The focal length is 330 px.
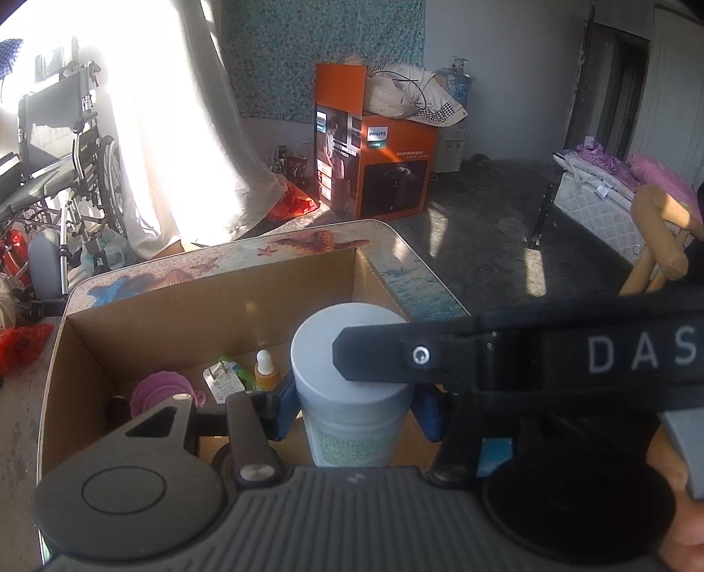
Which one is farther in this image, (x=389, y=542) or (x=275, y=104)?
(x=275, y=104)

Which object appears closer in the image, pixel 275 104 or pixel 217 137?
pixel 217 137

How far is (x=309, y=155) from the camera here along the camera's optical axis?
6.127 feet

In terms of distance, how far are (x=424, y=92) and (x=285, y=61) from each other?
0.837 m

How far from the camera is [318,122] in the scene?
145.8cm

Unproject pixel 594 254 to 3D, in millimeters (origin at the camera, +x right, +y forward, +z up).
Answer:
(1446, 1578, 273)

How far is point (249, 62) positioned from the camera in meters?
1.381

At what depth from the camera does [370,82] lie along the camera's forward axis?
112.5 centimetres

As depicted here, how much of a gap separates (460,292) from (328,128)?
96.3 cm

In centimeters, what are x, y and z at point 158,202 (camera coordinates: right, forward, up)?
(-75.5, 106.1, 37.5)

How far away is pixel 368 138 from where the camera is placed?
124.1 centimetres

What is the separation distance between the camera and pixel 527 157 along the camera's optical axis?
278.6cm

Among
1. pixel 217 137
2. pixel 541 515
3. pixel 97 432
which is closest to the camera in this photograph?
pixel 541 515

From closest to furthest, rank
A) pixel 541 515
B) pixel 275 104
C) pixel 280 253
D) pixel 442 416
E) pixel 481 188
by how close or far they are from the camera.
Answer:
pixel 541 515
pixel 442 416
pixel 280 253
pixel 275 104
pixel 481 188

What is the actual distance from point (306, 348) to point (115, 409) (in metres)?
0.279

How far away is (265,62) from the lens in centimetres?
142.2

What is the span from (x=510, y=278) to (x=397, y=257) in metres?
1.027

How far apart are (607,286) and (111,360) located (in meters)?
1.927

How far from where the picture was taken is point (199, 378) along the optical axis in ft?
1.065

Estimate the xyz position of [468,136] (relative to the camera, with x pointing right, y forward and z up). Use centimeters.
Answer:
(92.8, 231.6, 132.8)

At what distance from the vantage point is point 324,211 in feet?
5.323

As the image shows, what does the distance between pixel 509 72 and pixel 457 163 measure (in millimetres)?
1041
